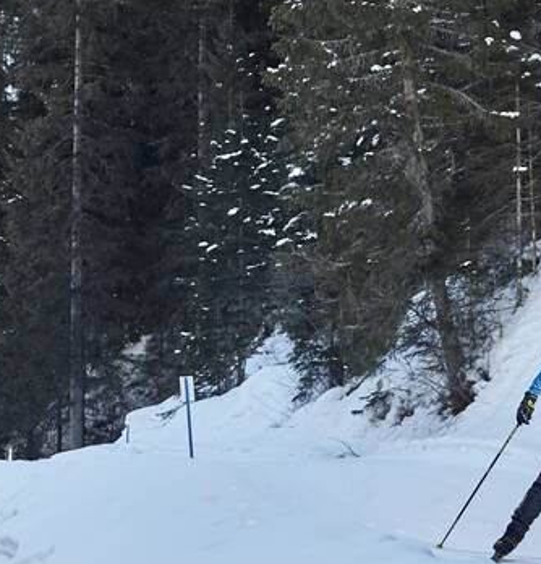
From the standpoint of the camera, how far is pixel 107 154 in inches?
1290

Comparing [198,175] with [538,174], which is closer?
[538,174]

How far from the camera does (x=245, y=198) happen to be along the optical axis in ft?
97.6

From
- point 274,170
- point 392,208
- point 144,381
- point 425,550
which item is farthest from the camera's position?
point 144,381

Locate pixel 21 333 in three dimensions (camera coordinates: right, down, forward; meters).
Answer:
(-7.71, 1.59, 31.40)

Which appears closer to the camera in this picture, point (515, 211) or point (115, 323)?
point (515, 211)

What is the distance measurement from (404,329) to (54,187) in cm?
1492

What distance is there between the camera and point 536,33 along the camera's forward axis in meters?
20.7

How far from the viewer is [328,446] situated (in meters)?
20.9

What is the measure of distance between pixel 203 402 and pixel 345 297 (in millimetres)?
8166

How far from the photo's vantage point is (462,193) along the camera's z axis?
21477 mm

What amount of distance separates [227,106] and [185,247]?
4560mm

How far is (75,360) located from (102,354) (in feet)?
7.02

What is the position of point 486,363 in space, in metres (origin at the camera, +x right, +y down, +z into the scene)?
(4.26, 1.62, 20.03)

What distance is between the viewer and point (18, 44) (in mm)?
35160

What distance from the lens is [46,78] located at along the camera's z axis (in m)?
32.0

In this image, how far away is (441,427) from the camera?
19.3m

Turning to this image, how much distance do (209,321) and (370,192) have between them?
38.7 ft

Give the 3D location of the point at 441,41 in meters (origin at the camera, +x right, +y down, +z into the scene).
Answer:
(3.41, -4.79, 20.55)

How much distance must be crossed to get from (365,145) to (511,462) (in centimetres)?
1074

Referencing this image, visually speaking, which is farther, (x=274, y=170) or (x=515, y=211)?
(x=274, y=170)

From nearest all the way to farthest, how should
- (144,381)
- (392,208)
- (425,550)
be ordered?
(425,550) → (392,208) → (144,381)

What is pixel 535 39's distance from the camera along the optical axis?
20.6 m
